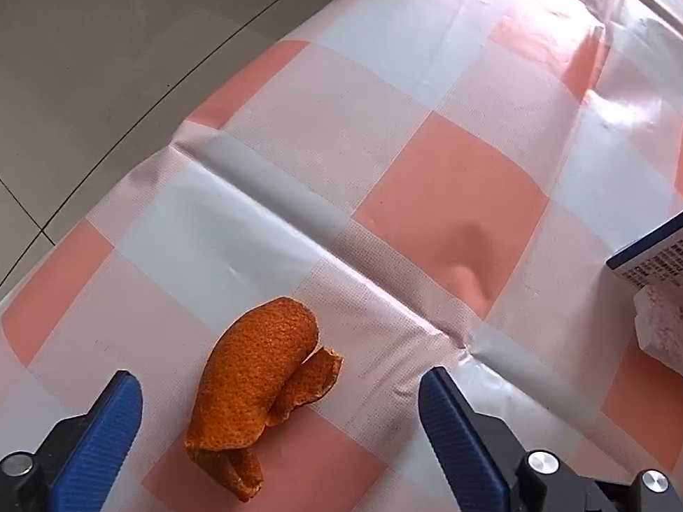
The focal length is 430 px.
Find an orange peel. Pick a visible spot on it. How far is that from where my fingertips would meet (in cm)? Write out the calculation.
Where the fingertips would meet: at (279, 378), depth ≈ 13.1 cm
Orange peel: at (265, 387), depth ≈ 10.7 cm
Forward = object depth - fingertip depth = 10.7 - 13.1 = -2.4 cm
Right of the fingertips ≈ -0.4 cm
Down from the fingertips ≈ -0.4 cm
Total distance = √(forward² + right² + down²) = √((-2.4)² + (-0.4)² + (-0.4)²) = 2.5 cm
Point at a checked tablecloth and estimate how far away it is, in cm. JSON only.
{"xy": [451, 180], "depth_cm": 13.9}
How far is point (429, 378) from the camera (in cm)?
10.7
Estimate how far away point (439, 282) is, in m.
0.13
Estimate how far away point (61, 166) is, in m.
0.46
